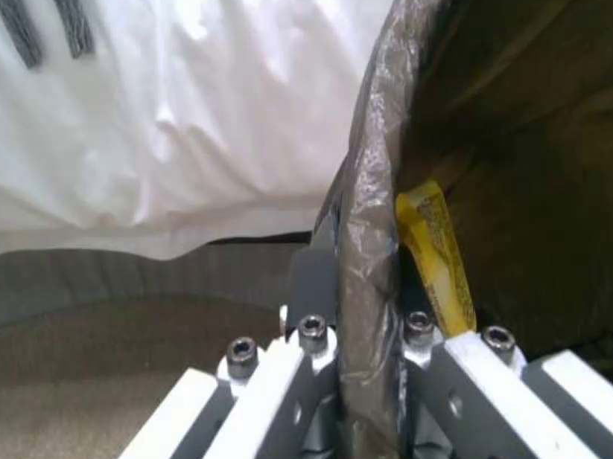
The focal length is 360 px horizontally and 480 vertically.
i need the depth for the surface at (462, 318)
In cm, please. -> 21.0
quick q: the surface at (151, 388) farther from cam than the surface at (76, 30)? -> Yes.
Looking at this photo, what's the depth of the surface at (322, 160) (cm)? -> 37.0
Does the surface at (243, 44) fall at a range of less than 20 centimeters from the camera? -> No.
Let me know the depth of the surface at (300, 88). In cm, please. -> 32.7
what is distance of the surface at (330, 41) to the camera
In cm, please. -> 31.0
